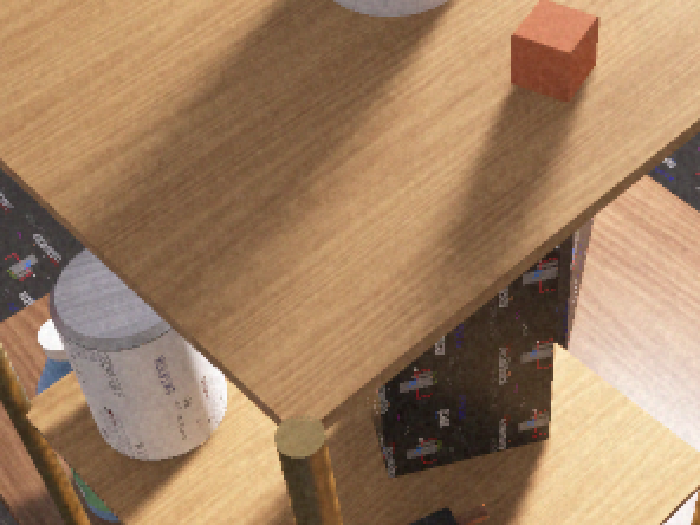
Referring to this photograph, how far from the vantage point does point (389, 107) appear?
437 millimetres

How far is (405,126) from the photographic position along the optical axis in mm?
430

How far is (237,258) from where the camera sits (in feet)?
1.31

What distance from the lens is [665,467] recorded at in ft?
2.24

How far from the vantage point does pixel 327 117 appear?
0.44 metres

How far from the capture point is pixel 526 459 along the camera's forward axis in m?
0.69

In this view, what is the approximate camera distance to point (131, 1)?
1.592 feet

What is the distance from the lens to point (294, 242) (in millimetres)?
401

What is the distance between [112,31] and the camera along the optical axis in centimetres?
47.5
